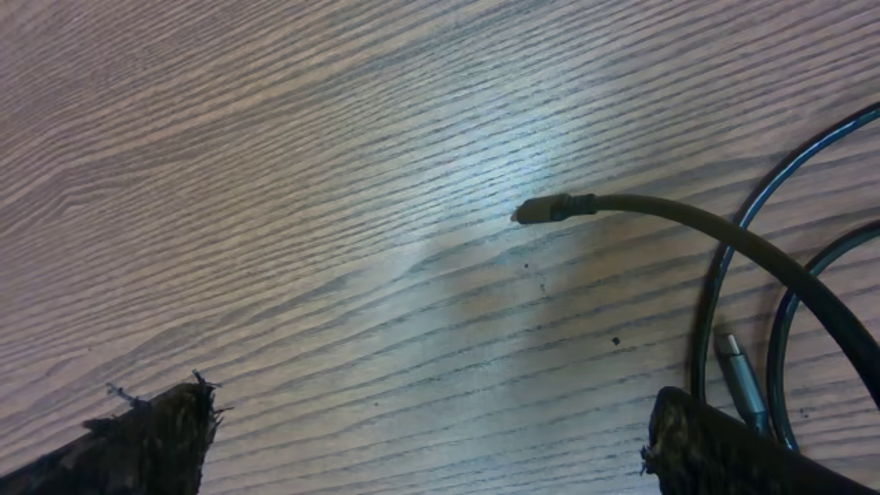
How far does the small silver-tipped connector at (734, 365) sit to either side of the jaws in millimetres? No need to be exact.
Right by 110 mm
Determine if the end effector, advanced 40 mm along its pointing direction, would still be short of the small dark plug at (534, 211).
Yes
What vertical jog, in the gripper frame, puts the fingertips in line with the small dark plug at (534, 211) in millimetres? No need to be exact.
Up by 8 mm
lateral delta fingertips to the small dark plug at (534, 211)
Report lengths in millimetres. No need to be exact.
Right by 40 mm
I need the approach-axis distance from the fingertips to the small silver-tipped connector at (734, 365). Report lengths in millimetres. No need to be exact.
Approximately 60 mm
